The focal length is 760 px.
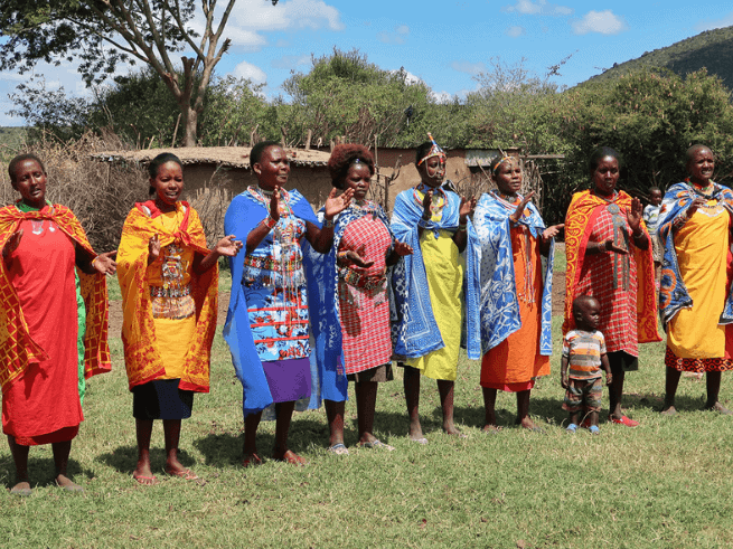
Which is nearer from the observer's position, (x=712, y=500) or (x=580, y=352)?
(x=712, y=500)

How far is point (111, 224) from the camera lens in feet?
55.4

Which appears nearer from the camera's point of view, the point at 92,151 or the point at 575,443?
the point at 575,443

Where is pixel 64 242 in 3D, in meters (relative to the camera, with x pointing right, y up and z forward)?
(-1.91, 0.21, 4.80)

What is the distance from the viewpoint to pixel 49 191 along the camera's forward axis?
1602 centimetres

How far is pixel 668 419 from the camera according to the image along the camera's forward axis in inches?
250

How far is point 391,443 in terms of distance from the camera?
5.82 meters

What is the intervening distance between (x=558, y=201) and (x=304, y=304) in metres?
22.1

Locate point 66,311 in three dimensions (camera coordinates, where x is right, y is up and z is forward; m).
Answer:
(-1.89, -0.23, 4.79)

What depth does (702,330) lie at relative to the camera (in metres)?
6.45

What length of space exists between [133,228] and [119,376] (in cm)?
385

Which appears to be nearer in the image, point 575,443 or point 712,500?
point 712,500

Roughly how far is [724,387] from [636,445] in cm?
234

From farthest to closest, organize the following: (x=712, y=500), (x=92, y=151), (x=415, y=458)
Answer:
(x=92, y=151), (x=415, y=458), (x=712, y=500)

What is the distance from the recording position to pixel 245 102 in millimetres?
33920

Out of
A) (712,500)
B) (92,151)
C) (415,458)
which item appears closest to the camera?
(712,500)

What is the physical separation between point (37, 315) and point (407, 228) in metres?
2.68

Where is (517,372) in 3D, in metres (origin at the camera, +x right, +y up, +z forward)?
(1.21, -0.79, 6.03)

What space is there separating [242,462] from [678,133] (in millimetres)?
21115

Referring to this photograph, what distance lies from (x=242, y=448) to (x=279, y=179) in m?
2.10

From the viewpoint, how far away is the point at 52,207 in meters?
4.86

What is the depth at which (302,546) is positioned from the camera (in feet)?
13.2

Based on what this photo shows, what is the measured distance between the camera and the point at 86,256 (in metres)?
5.01
